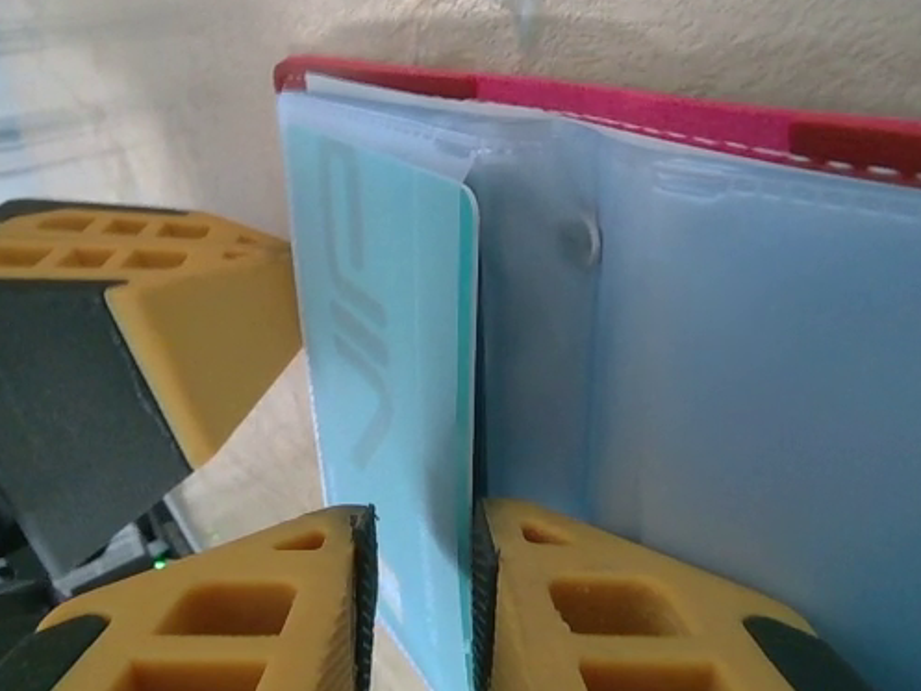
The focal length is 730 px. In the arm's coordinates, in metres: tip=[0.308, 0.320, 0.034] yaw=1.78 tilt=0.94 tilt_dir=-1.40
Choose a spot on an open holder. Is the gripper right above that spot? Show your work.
Open holder: at (795, 389)
Spot straight below the gripper: (449, 521)
Offset right in the image ≈ 0.035 m
Offset up in the image ≈ 0.035 m
Image right, in the arm's axes = (cos(yaw), sin(yaw)) = (cos(1.78), sin(1.78)) = (-0.208, 0.978)
Image up, in the arm's axes = (-sin(yaw), cos(yaw)) = (-0.978, -0.208)
Move = offset right × image right + offset up × image up = 0.035 × (-0.208, 0.978) + 0.035 × (-0.978, -0.208) = (-0.042, 0.027) m
Target = tip + move = (0.308, 0.320) + (-0.042, 0.027) = (0.266, 0.347) m
Distance to move = √((-0.042)² + 0.027²) = 0.050 m
Lined up (within 0.02 m)? 0.050 ≥ 0.02, so no
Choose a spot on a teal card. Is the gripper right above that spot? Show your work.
Teal card: at (390, 334)
Spot straight below the gripper: (449, 521)
Offset right in the image ≈ -0.015 m
Offset up in the image ≈ 0.021 m
Image right, in the arm's axes = (cos(yaw), sin(yaw)) = (cos(1.78), sin(1.78)) = (-0.208, 0.978)
Image up, in the arm's axes = (-sin(yaw), cos(yaw)) = (-0.978, -0.208)
Move = offset right × image right + offset up × image up = -0.015 × (-0.208, 0.978) + 0.021 × (-0.978, -0.208) = (-0.017, -0.019) m
Target = tip + move = (0.308, 0.320) + (-0.017, -0.019) = (0.291, 0.301) m
Distance to move = √((-0.017)² + (-0.019)²) = 0.025 m
Lined up (within 0.02 m)? 0.025 ≥ 0.02, so no
